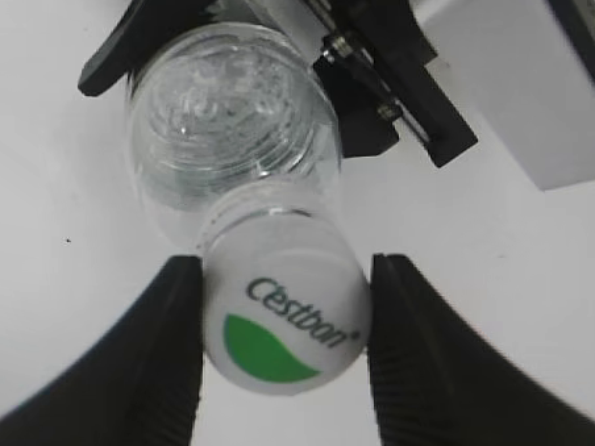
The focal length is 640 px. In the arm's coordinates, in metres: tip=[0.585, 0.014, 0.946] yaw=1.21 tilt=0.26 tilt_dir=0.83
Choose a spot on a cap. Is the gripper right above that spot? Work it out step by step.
Cap: pixel (284, 320)
Going straight down, the gripper lands at: (289, 305)
Offset right in the image: about -0.002 m
Offset up in the image: about -0.001 m
Image right, in the arm's axes = (cos(yaw), sin(yaw)) = (cos(1.21), sin(1.21)) = (0.353, 0.936)
Image up, in the arm's axes = (-sin(yaw), cos(yaw)) = (-0.936, 0.353)
Move = offset right * image right + offset up * image up = -0.002 * (0.353, 0.936) + (-0.001) * (-0.936, 0.353) = (0.000, -0.002) m
Goal = tip + move = (0.585, 0.014) + (0.000, -0.002) = (0.585, 0.012) m
Distance to move = sqrt(0.000^2 + (-0.002)^2) = 0.002 m
Lined up (within 0.02 m)? 0.002 < 0.02, so yes
